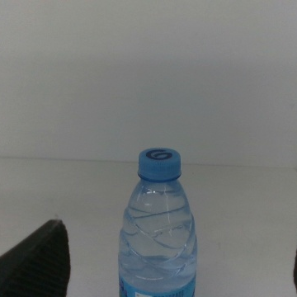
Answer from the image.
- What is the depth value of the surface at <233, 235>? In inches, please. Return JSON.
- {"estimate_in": 18.0}
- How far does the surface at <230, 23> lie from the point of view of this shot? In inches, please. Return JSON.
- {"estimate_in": 22.2}
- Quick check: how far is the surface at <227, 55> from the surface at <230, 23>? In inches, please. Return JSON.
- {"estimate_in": 1.9}
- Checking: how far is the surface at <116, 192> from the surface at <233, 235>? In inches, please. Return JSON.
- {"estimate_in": 7.2}
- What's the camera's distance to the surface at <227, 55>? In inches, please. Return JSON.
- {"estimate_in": 22.9}
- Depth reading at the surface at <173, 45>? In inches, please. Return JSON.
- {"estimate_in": 23.0}
